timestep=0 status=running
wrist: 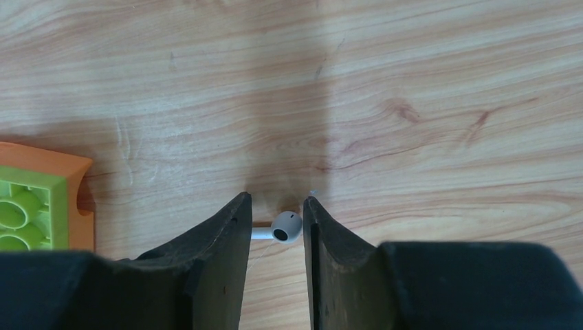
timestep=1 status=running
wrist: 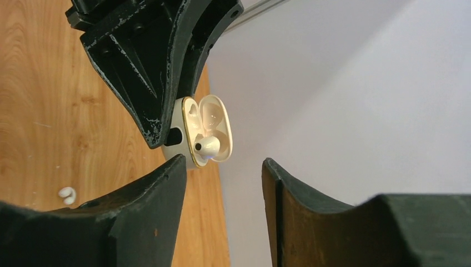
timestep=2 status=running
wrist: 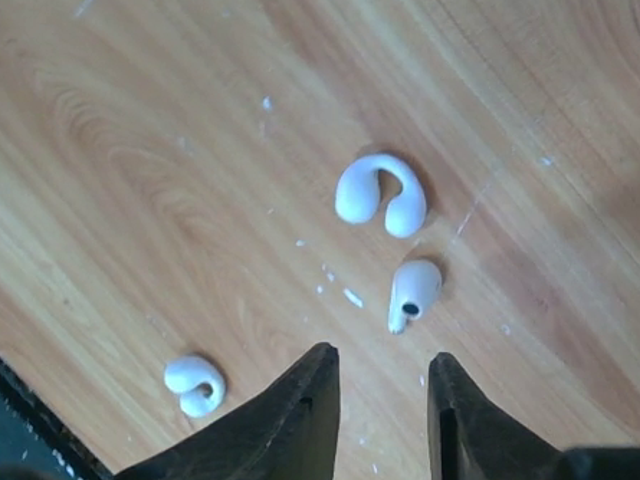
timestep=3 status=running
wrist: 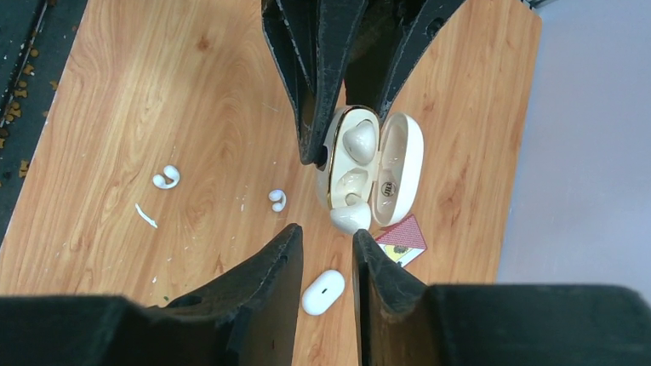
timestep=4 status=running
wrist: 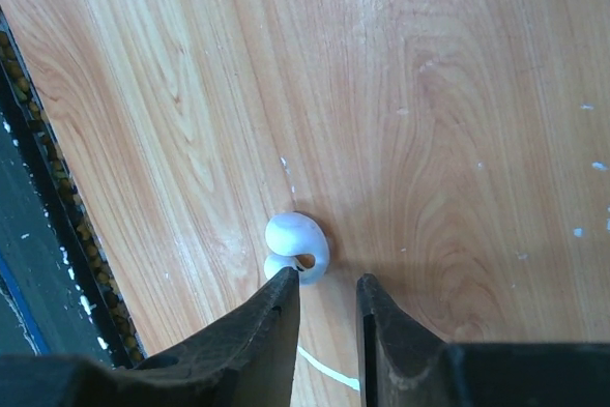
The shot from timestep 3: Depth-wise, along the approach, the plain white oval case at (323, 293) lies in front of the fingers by 12 centimeters.
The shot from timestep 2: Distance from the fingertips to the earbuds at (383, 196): 6 centimeters.
